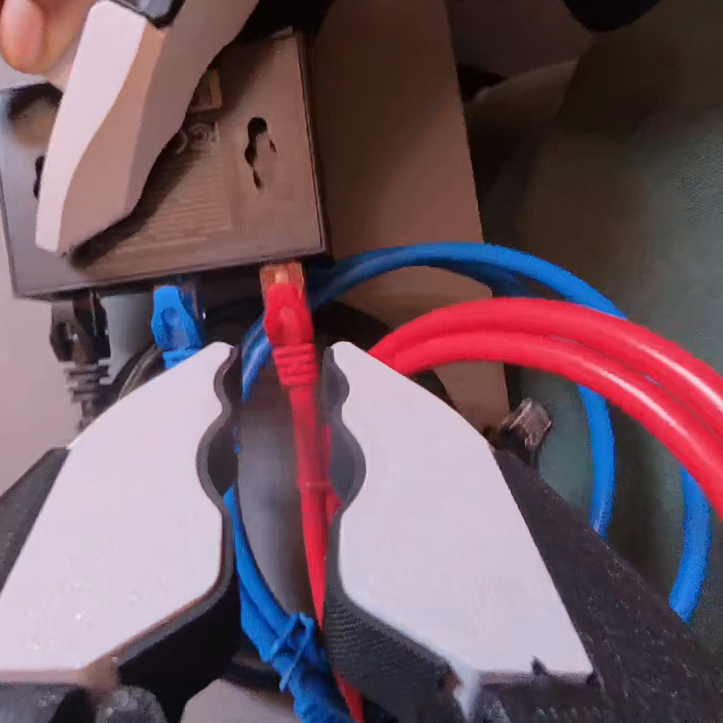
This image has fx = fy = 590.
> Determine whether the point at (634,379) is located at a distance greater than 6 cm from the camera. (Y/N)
Y
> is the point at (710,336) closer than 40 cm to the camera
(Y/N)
Y
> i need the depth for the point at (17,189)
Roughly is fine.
Approximately 14 cm.
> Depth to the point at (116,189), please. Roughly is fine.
I'd estimate 13 cm.
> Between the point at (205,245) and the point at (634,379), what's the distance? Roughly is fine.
Estimated: 10 cm.
